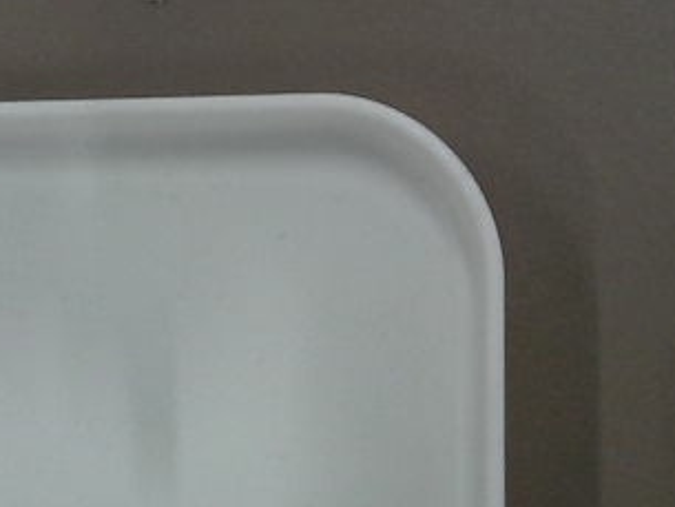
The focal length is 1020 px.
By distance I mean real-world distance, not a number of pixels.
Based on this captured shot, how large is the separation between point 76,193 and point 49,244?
0.041 ft

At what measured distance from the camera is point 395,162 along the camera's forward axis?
0.647 feet

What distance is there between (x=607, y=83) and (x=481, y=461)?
0.076 m

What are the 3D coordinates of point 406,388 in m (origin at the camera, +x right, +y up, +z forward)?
(0.013, -0.026, 0.203)

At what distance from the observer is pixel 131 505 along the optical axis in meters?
0.217

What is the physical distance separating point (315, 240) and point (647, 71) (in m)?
0.072

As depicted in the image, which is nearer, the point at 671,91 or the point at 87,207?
the point at 671,91

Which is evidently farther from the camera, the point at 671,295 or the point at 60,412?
the point at 60,412

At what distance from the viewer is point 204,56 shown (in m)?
0.212

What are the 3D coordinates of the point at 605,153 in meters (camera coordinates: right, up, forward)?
(0.051, 0.019, 0.193)

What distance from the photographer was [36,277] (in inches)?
8.70

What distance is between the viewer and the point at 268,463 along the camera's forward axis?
0.210 metres

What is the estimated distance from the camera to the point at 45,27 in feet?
0.723

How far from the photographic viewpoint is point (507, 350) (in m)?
0.199

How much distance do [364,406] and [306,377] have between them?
1.3 cm

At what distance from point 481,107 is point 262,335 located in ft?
0.208

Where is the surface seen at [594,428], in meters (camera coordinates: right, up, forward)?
(0.048, -0.033, 0.196)

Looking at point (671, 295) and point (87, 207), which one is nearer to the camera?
point (671, 295)

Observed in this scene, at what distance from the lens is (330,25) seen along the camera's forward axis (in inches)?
8.08

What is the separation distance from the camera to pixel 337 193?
205 mm

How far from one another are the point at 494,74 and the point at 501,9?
0.013 meters
